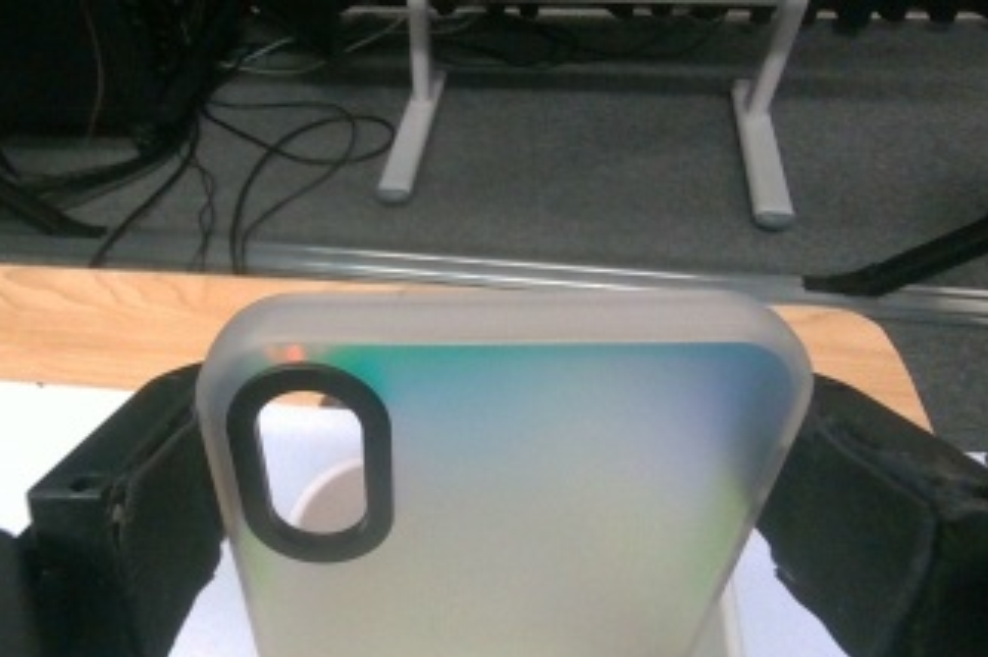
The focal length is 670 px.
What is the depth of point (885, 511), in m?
0.070
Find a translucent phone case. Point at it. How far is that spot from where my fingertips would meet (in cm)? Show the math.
Where the fingertips would meet: pixel (473, 415), depth ≈ 11.2 cm
Translucent phone case: pixel (494, 517), depth ≈ 7.8 cm
Ahead = object depth - fingertip depth = 7.8 - 11.2 = -3.4 cm
Right of the fingertips ≈ 0.0 cm
Down from the fingertips ≈ 1.0 cm
Straight-line distance = sqrt(ahead^2 + right^2 + down^2) = sqrt((-3.4)^2 + 0.0^2 + 1.0^2) = 3.5 cm
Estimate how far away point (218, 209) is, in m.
1.409
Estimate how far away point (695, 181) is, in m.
1.382
